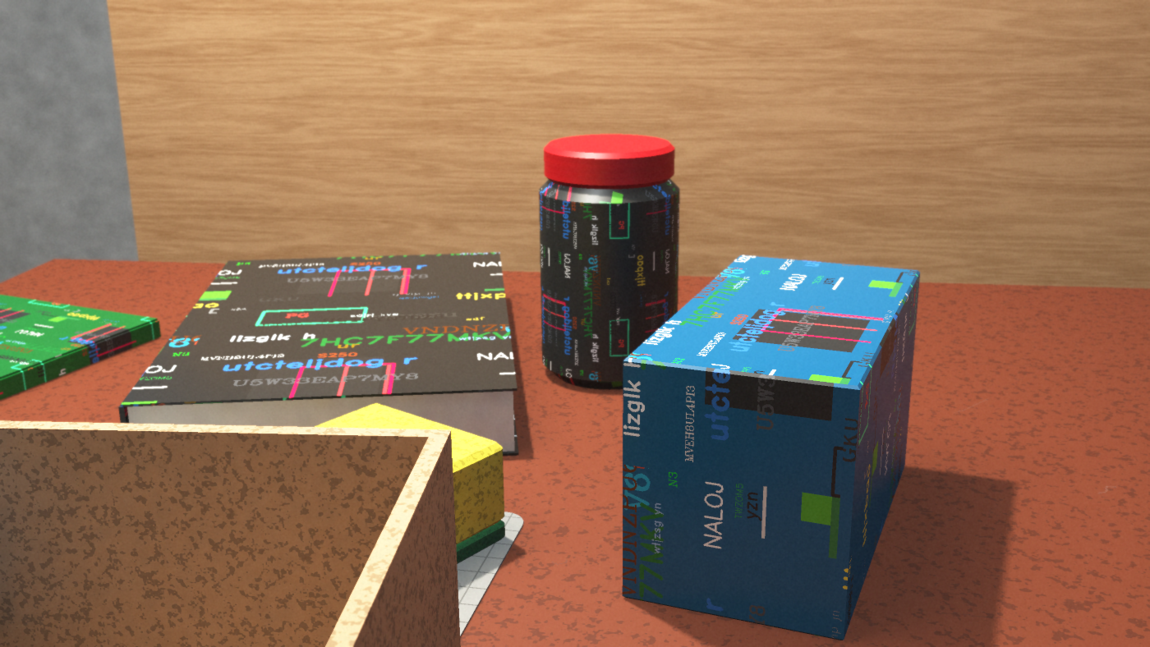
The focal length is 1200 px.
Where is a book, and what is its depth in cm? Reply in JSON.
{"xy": [340, 346], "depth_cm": 49.8}
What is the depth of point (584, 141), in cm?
52.0
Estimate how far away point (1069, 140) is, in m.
0.770
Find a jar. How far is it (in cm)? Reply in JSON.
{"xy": [605, 252], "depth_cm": 49.9}
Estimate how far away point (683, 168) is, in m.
0.810
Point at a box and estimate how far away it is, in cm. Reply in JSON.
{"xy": [768, 442], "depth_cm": 32.3}
